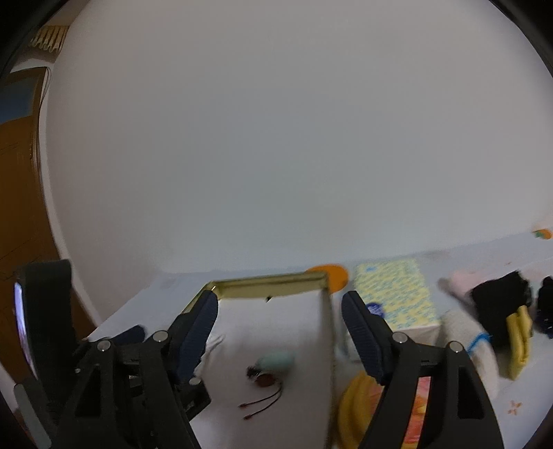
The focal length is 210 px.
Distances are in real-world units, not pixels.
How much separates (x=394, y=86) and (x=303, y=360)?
444 mm

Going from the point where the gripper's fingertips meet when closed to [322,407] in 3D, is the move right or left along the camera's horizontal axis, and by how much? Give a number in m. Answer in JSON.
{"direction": "right", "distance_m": 0.040}

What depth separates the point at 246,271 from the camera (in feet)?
1.61

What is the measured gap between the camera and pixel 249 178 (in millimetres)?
405

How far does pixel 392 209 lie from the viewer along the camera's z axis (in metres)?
0.36

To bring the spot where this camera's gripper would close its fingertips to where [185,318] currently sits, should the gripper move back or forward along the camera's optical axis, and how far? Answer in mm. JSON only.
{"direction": "back", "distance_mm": 45}

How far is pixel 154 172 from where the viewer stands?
45.1 cm

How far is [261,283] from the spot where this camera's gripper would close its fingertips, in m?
0.22

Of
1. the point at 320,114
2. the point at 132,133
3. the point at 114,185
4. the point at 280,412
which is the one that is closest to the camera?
the point at 280,412

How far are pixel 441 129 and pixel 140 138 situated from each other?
673mm

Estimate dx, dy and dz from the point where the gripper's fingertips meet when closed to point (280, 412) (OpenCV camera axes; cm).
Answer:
(0.1, 13.3, 2.6)

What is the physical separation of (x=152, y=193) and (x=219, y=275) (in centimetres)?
27.6

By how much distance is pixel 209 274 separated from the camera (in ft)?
1.67

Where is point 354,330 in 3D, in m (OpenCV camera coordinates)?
(0.036, 0.045, 0.092)

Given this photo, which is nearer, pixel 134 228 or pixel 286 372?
pixel 286 372

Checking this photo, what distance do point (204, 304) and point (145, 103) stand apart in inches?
21.65

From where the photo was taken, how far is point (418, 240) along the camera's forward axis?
36.8cm

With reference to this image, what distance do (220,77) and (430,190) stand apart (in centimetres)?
46.2

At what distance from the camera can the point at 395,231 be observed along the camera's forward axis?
1.228 feet

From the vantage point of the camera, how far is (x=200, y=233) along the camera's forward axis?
48.5 centimetres

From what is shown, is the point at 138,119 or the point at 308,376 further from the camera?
the point at 138,119

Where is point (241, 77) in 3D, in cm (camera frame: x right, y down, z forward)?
(-7.1, -30.5, 32.2)

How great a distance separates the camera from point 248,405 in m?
0.17

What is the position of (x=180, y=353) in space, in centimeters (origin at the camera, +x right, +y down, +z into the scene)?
(-3.7, 4.4, 6.5)

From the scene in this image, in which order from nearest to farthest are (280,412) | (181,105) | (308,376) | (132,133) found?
(280,412) → (308,376) → (181,105) → (132,133)

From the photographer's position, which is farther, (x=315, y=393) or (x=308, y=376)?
(x=308, y=376)

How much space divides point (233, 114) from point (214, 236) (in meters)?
0.27
